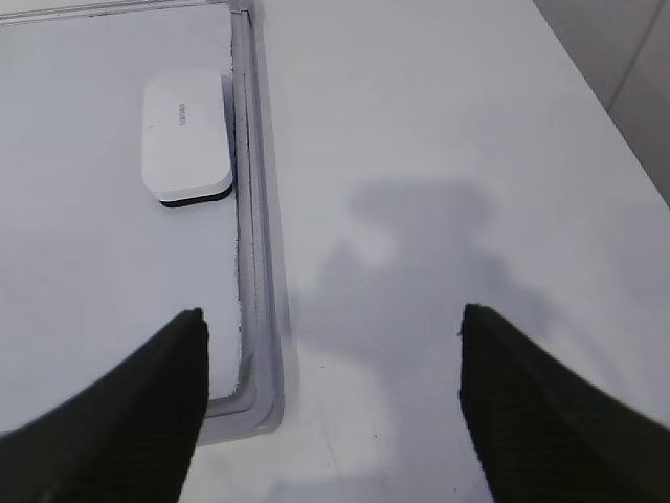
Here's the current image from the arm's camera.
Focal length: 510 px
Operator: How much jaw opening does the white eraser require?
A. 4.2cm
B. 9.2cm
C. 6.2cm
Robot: C. 6.2cm
